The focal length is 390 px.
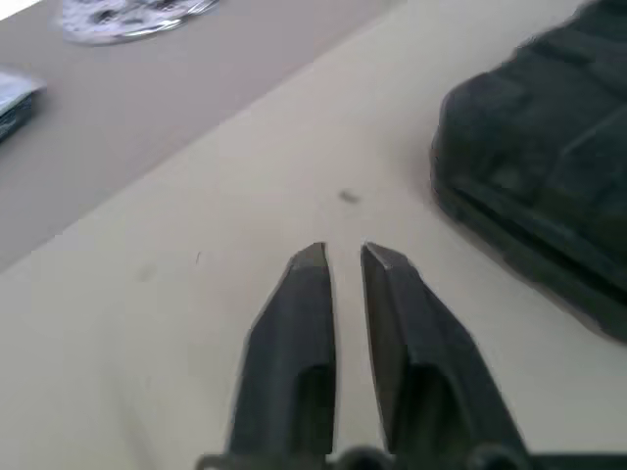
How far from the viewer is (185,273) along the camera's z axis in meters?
0.205

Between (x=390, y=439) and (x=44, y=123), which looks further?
(x=44, y=123)

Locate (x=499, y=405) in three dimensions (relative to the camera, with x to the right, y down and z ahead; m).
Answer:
(0.029, 0.027, 0.060)

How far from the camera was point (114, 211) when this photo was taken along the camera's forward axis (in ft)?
0.791

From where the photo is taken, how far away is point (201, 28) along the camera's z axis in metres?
0.362

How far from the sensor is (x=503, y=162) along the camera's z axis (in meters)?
0.174

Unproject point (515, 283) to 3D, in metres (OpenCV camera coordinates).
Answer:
(0.091, 0.021, 0.173)

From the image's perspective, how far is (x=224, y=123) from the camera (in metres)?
0.270

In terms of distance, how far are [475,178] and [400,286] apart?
0.132 meters

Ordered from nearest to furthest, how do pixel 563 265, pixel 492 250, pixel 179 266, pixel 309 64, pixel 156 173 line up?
pixel 563 265 < pixel 492 250 < pixel 179 266 < pixel 156 173 < pixel 309 64

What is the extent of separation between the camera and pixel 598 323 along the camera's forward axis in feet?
0.515

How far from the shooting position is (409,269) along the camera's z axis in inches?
3.06

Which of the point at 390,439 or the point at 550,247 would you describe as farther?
the point at 550,247

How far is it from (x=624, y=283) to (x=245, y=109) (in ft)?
0.776

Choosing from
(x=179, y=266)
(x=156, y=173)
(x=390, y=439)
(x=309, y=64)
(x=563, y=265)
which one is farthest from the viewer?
(x=309, y=64)

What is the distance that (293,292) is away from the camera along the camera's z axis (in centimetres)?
7.2

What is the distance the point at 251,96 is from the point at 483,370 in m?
0.263

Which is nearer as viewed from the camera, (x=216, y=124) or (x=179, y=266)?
(x=179, y=266)

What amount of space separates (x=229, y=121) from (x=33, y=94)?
7.05 inches

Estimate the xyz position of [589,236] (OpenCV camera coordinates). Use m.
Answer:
(0.110, 0.000, 0.152)

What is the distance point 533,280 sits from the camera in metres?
0.173
